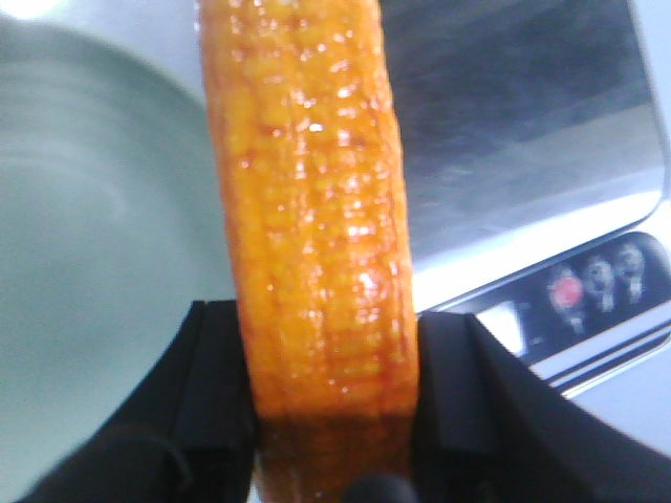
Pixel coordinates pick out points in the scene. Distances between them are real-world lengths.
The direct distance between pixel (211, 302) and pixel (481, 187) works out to 11 cm.
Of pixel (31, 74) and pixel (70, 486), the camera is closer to pixel (70, 486).
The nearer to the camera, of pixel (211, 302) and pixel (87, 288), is pixel (211, 302).
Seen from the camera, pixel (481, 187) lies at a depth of 18 cm.
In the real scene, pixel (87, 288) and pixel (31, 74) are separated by 7 cm, point to point.
